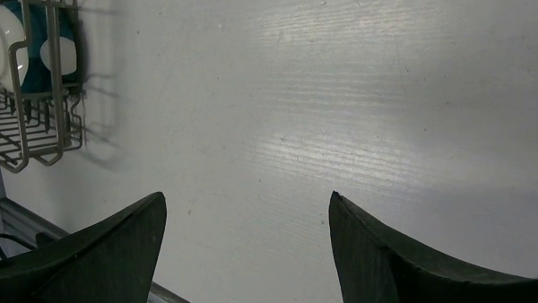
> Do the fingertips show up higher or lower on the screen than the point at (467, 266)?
The fingertips are higher in the camera image.
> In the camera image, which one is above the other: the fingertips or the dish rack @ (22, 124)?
In the camera image, the dish rack @ (22, 124) is above the fingertips.
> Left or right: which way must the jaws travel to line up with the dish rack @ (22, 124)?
The dish rack @ (22, 124)? left.
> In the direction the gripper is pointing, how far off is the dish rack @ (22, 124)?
Roughly 155 mm ahead of the tips.
